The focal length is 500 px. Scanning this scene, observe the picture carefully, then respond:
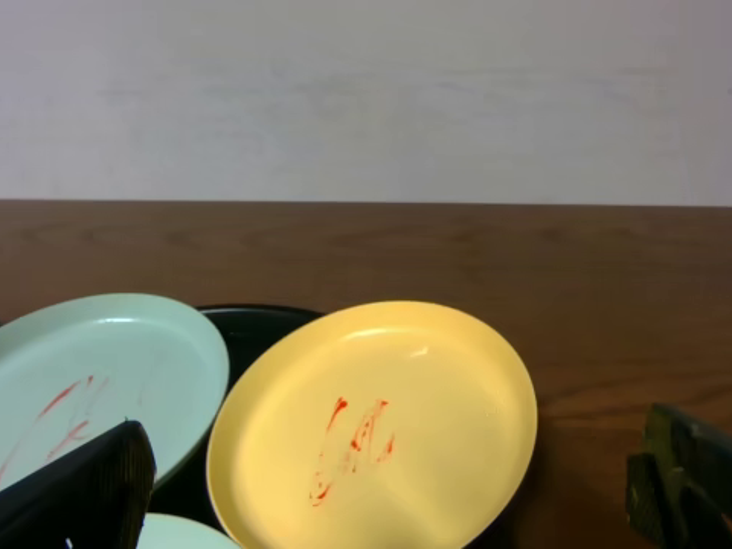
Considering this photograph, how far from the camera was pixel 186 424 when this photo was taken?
1.010ft

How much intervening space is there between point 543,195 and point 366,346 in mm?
361

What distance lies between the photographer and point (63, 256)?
0.55m

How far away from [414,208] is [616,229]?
0.753ft

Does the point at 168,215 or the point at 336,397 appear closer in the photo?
the point at 336,397

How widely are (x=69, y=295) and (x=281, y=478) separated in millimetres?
327

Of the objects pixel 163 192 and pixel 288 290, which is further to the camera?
pixel 163 192

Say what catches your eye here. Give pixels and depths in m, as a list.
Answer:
- mint plate [58,400]: 0.327 m
- yellow plate [374,423]: 0.290 m

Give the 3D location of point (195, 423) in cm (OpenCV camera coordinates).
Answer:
(-10.4, 9.1, 30.6)

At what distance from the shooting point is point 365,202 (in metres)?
0.63

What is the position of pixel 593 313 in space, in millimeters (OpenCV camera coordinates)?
(187, 32, 400)

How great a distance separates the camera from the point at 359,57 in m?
0.55

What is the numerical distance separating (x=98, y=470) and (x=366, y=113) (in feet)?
1.78

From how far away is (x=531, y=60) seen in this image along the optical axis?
520mm

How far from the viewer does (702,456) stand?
75 mm

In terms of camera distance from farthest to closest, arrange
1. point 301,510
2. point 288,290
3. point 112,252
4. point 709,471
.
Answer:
point 112,252 > point 288,290 > point 301,510 > point 709,471

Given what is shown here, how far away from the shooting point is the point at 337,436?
288 mm

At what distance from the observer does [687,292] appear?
1.367 feet
